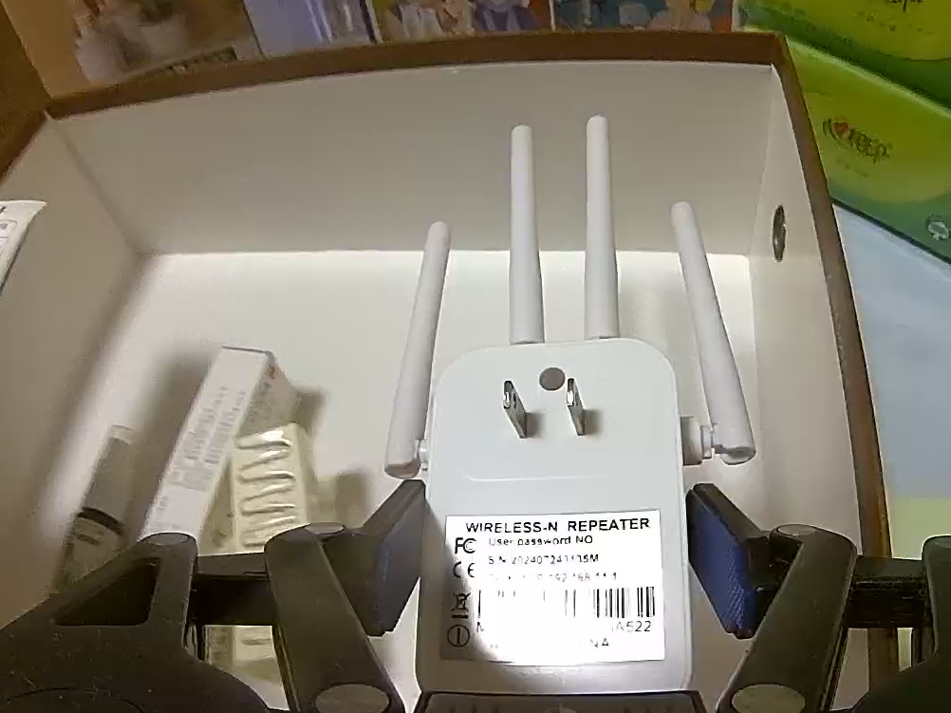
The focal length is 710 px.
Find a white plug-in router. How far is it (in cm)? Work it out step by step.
Position in the image: (548, 457)
Endpoints: (394, 404), (745, 404)
Span in pixels = 745 - 394 = 351 px
True span ≈ 7.1 cm
Distance = focal length · true span / span in pixels = 710 · 7.1 / 351 = 14.4 cm
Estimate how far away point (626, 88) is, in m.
0.250
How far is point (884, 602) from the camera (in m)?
0.085
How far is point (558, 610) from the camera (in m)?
0.120
